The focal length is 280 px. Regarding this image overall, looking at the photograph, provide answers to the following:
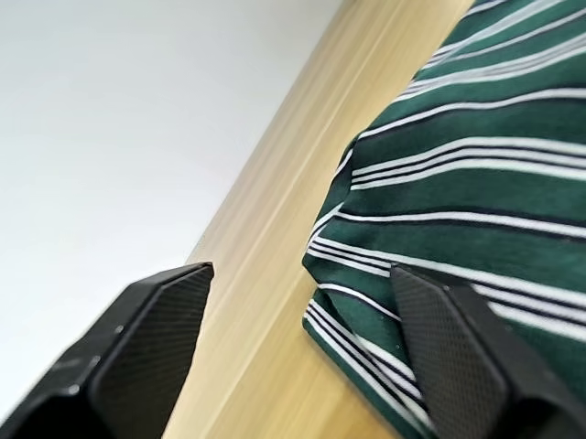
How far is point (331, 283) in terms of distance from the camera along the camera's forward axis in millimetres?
132

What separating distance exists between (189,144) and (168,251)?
0.21 meters

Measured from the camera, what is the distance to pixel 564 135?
0.09 metres

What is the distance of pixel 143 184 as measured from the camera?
49.8 cm

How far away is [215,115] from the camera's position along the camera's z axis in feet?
1.77

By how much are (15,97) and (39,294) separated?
302mm

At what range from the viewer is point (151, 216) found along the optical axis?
0.52 m

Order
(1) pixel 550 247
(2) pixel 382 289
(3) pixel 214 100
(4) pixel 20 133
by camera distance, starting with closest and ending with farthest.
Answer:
(1) pixel 550 247 < (2) pixel 382 289 < (4) pixel 20 133 < (3) pixel 214 100

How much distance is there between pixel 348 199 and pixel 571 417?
0.12 m

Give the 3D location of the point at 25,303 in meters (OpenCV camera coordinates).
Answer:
(-0.432, 0.105, 0.438)

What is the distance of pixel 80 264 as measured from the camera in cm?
46.8

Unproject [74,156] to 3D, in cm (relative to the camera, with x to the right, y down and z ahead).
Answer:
(-35.3, -12.9, 44.1)

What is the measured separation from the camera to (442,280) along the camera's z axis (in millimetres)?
75

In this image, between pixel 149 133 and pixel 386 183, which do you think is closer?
pixel 386 183

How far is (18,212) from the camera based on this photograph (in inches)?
16.50

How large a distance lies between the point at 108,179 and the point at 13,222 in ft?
0.48

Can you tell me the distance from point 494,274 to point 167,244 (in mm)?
549

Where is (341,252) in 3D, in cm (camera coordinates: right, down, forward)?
(2.3, 0.8, 13.6)

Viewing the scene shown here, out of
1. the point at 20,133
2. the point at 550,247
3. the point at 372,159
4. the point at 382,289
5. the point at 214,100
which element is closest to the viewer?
the point at 550,247

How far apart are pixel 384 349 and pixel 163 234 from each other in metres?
0.52

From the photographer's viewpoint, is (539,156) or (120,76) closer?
(539,156)

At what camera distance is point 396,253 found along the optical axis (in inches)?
4.51

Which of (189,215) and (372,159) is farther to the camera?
(189,215)
